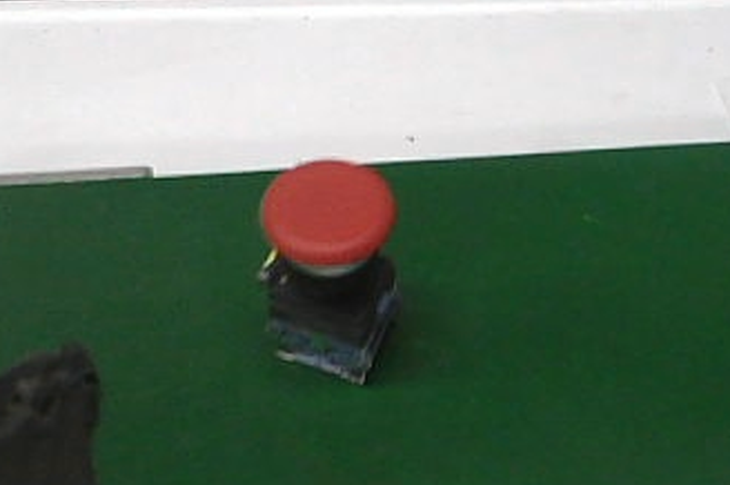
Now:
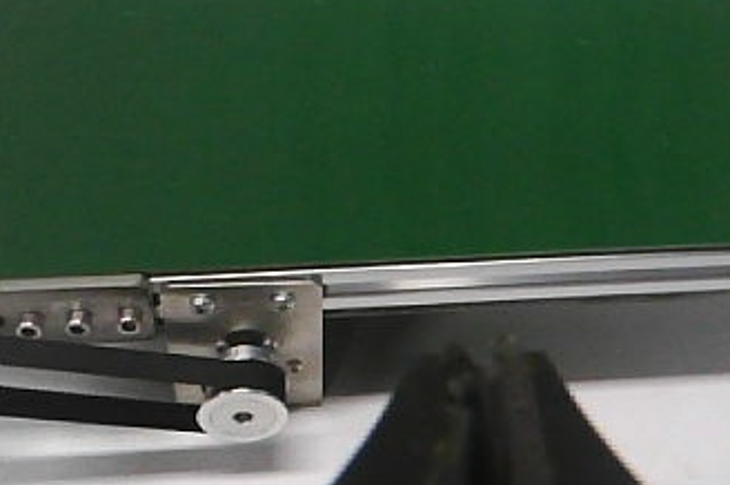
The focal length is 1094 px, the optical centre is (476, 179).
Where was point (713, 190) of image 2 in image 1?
[718, 435]
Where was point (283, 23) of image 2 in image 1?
[260, 223]
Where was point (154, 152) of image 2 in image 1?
[125, 411]
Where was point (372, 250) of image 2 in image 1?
out of view
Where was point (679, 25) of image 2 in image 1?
[680, 208]
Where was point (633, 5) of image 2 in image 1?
[631, 182]
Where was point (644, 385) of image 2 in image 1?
out of view
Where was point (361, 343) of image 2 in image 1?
out of view
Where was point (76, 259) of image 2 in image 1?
out of view
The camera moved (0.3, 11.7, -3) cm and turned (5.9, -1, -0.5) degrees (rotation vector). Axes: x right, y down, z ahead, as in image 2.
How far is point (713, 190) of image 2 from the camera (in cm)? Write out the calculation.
Same point in image 1: (718, 435)
Lens distortion: small
With the camera's turn undone = (718, 435) rotated by (-5.9, 1, 0.5) degrees = (743, 561)
Disparity in y = 561 - 190 = 371 px
Pixels from centre = 561 - 179 = 382 px
Depth = (focal length × move down - pixels from centre × move ahead) / disparity = (1094 × 11.7 - 382 × (-3)) / 371 = (12799.8 - (-1146)) / 371 = 13945.8 / 371 = 37.6 cm
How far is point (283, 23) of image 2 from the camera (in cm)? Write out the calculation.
Same point in image 1: (260, 223)
Lens distortion: small
With the camera's turn undone = (260, 223) rotated by (-5.9, 1, 0.5) degrees = (277, 335)
Disparity in y = 335 - 23 = 312 px
Pixels from centre = 335 - 179 = 156 px
Depth = (focal length × move down - pixels from centre × move ahead) / disparity = (1094 × 11.7 - 156 × (-3)) / 312 = (12799.8 - (-468)) / 312 = 13267.8 / 312 = 42.5 cm
